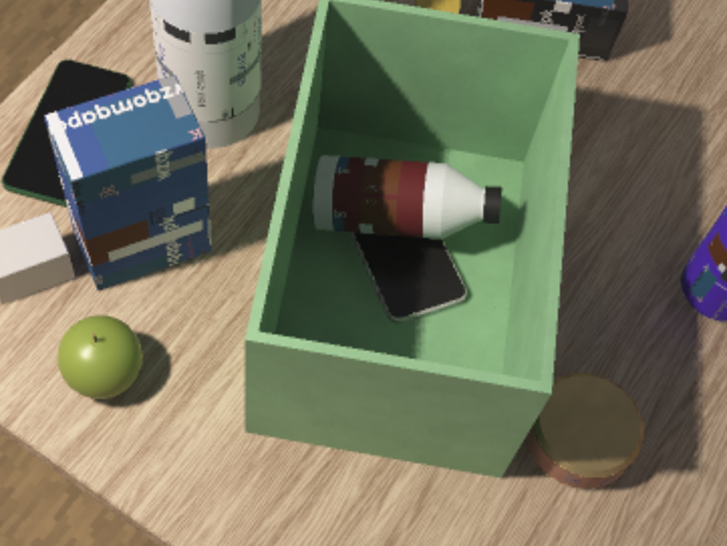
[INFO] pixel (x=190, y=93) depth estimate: 96 cm.
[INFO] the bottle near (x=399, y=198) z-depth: 93 cm.
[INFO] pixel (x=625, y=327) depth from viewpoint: 98 cm.
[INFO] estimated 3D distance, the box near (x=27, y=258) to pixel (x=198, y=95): 19 cm.
